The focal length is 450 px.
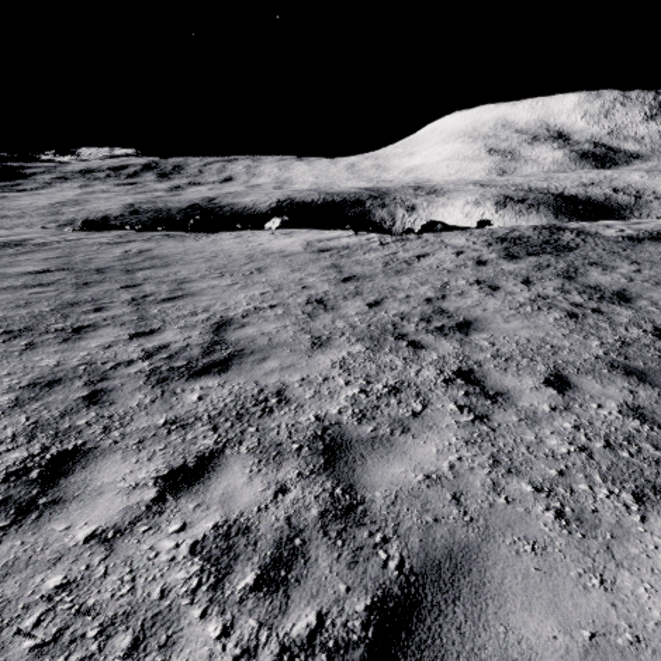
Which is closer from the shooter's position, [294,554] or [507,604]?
[507,604]

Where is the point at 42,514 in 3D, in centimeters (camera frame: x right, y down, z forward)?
(-189, 121, 301)

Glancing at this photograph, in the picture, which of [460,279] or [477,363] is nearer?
[477,363]

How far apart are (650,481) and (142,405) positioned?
452 centimetres

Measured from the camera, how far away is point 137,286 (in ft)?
34.6

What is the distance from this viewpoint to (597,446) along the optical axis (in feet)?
12.6

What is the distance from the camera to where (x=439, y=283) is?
416 inches

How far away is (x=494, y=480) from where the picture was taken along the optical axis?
3355 millimetres

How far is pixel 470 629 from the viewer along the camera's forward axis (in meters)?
2.18

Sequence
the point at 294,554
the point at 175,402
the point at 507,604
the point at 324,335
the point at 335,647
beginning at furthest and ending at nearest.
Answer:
1. the point at 324,335
2. the point at 175,402
3. the point at 294,554
4. the point at 507,604
5. the point at 335,647

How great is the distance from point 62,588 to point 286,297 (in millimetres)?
7058

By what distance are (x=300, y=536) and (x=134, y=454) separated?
5.59 ft

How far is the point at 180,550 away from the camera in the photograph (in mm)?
2687

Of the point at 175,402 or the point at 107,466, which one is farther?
the point at 175,402

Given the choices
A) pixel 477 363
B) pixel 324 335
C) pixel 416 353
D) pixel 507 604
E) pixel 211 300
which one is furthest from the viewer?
pixel 211 300

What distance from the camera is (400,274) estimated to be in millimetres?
11489

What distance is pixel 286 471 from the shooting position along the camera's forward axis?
3.46 metres

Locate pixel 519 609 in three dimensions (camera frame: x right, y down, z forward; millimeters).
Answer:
(970, 1429, 2285)

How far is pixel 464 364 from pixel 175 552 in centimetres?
408

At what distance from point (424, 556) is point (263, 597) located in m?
0.94

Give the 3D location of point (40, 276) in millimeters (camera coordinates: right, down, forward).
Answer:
(-7099, -1325, 11186)

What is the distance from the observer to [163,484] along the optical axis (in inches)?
131

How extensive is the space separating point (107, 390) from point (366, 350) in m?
3.22
